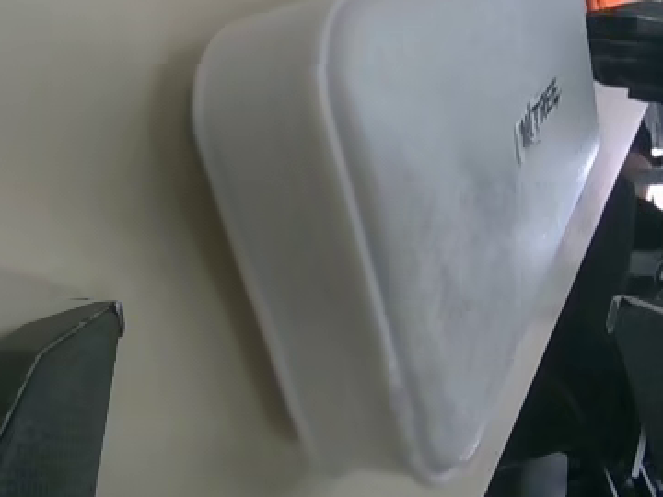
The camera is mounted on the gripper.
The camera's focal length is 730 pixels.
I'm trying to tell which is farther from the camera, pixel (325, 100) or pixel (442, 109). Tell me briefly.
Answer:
Of pixel (325, 100) and pixel (442, 109), the more remote from the camera is pixel (442, 109).
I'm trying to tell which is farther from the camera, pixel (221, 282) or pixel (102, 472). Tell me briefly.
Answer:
Of pixel (221, 282) and pixel (102, 472), the more remote from the camera is pixel (221, 282).
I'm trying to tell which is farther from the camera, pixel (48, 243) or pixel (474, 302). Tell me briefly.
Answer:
Of pixel (48, 243) and pixel (474, 302), the more remote from the camera is pixel (474, 302).
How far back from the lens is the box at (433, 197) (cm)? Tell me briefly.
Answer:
Along the camera's viewing axis, the box at (433, 197) is 11.3 cm out.
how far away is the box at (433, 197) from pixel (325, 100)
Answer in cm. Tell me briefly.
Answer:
Measured point to point, pixel (325, 100) and the box at (433, 197) are 2.8 cm apart.
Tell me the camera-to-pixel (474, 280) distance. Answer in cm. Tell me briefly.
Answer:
In camera coordinates, pixel (474, 280) has a depth of 12.9 cm.
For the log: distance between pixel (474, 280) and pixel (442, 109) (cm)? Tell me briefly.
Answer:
As the crow flies, pixel (474, 280) to pixel (442, 109) is 3.1 cm.
